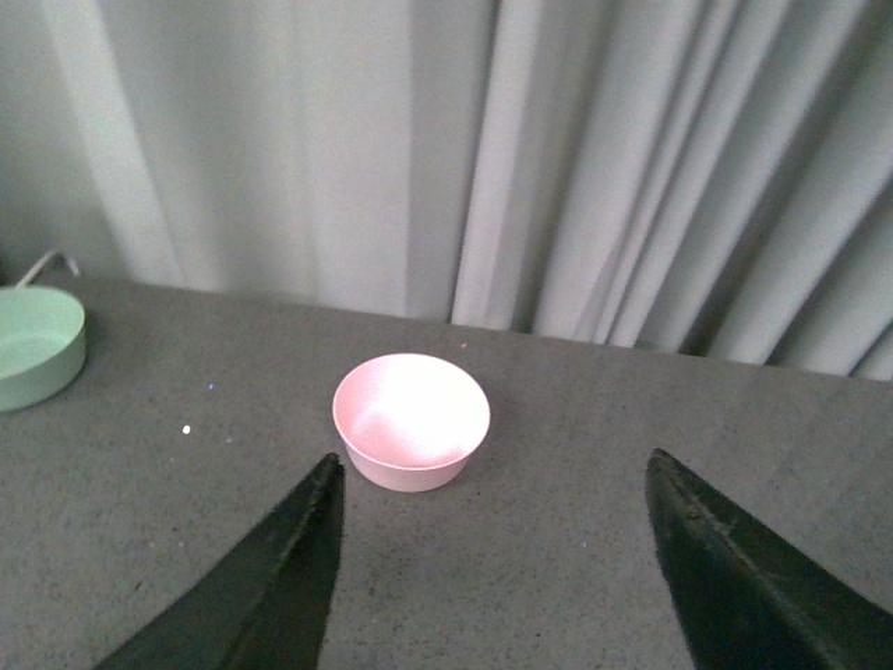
Give me the range from the camera to the pink bowl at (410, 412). Use m. Return JSON.
Answer: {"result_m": 0.484}
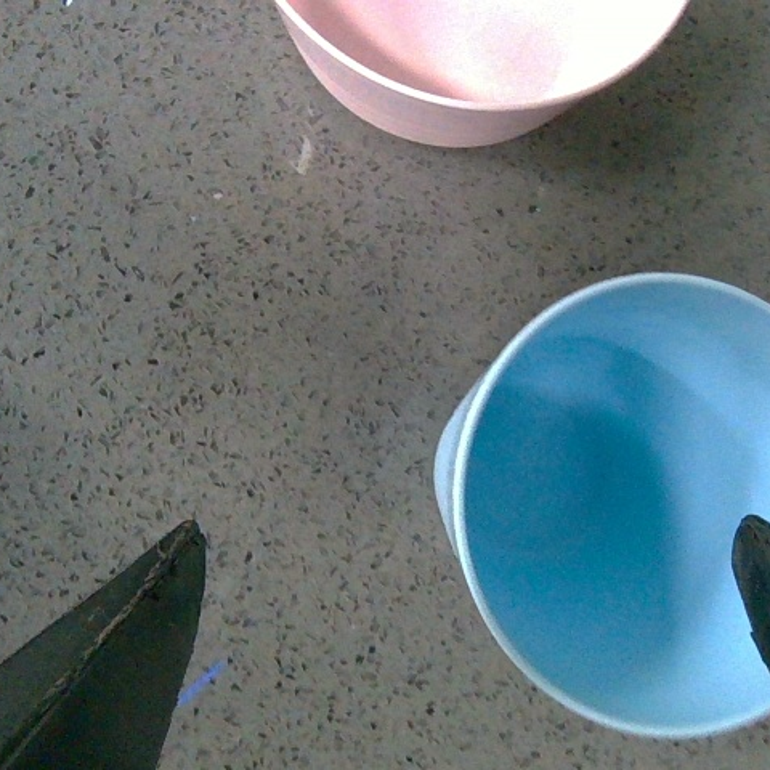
Give me the range from the camera to the pink bowl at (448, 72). Use m. Return JSON.
Answer: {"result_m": 0.191}
